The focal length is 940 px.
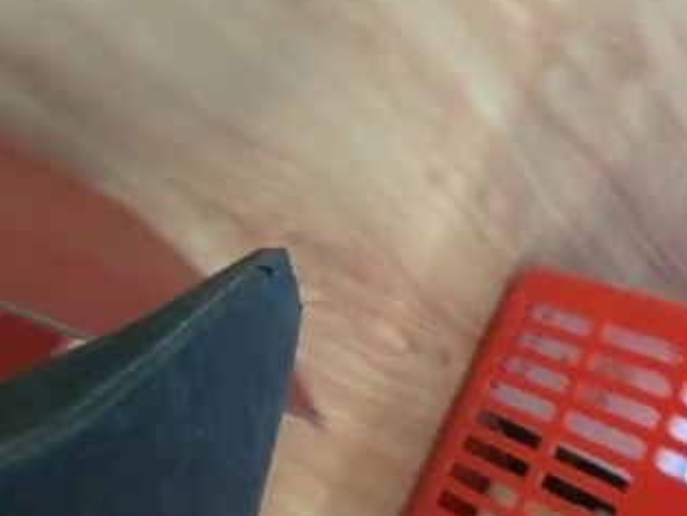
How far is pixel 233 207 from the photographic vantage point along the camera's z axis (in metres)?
0.356

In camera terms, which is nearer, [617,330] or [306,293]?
[306,293]

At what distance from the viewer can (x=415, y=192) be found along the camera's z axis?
1.378ft

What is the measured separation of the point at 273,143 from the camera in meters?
0.358

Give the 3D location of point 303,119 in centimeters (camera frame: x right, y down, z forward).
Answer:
(-1.4, -5.3, 36.4)

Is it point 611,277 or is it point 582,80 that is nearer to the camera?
point 582,80

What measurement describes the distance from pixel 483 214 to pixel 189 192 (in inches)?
6.64

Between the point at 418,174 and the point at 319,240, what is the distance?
5.7 cm

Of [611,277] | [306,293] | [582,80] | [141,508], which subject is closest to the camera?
[141,508]

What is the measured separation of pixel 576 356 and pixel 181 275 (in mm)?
209

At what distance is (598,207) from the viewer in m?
0.533

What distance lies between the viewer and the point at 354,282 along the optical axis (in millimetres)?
413

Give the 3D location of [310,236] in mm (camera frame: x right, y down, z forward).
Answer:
(-11, -9, 387)

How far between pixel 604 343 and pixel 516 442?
0.067 meters

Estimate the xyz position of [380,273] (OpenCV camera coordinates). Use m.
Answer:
(0.018, 0.006, 0.423)

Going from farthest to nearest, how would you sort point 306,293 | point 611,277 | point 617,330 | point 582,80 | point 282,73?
1. point 611,277
2. point 582,80
3. point 617,330
4. point 306,293
5. point 282,73

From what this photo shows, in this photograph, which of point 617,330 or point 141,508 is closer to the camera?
point 141,508

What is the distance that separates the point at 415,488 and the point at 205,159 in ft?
0.752

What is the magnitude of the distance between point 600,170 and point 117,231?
0.298 m

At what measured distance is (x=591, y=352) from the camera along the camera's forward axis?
43.5 centimetres

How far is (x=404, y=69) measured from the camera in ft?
1.282

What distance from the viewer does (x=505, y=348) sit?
1.555 ft

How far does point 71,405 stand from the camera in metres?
0.092
